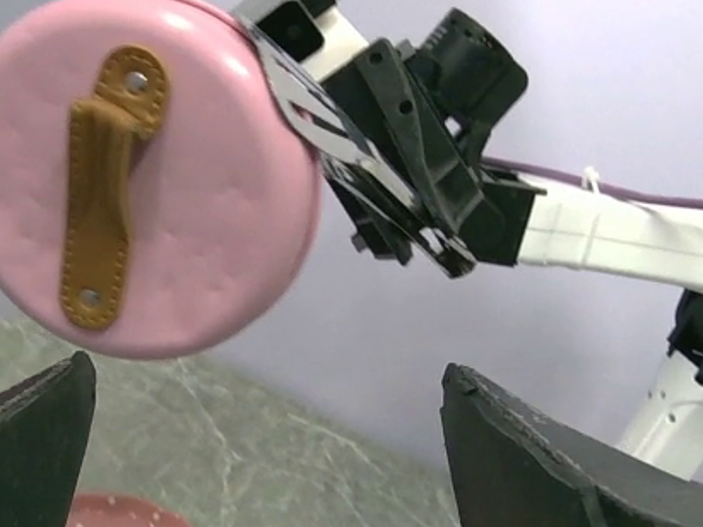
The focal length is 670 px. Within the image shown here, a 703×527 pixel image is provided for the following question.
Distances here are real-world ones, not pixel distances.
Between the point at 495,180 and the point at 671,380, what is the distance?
236mm

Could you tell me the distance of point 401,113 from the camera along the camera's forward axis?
354 mm

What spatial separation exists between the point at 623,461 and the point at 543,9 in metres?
0.793

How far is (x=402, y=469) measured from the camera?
89.1cm

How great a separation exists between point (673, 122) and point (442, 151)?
1.725 ft

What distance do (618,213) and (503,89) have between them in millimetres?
120

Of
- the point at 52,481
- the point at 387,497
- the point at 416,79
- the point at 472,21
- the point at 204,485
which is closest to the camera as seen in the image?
the point at 52,481

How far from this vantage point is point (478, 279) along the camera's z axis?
904 millimetres

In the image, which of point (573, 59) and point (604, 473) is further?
point (573, 59)

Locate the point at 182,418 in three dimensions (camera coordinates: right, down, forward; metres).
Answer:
(-0.211, 0.193, 0.812)

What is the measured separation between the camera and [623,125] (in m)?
0.796

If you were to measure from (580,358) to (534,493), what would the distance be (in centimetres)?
84.5

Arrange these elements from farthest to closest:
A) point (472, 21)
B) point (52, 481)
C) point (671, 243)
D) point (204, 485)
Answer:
point (204, 485), point (671, 243), point (472, 21), point (52, 481)

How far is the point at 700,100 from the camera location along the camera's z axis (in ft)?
2.524

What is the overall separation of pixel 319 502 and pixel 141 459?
0.210m

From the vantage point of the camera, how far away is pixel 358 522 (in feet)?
2.484

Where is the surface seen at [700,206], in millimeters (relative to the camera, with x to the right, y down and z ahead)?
(263, -43, 532)

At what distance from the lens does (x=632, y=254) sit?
0.491 metres

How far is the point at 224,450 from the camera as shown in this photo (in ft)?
2.578

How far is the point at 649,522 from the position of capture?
66 millimetres

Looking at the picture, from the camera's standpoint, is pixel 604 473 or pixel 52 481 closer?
pixel 604 473

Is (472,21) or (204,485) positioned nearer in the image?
(472,21)

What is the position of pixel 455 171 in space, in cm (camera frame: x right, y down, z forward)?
(5.5, -4.8, 36.7)
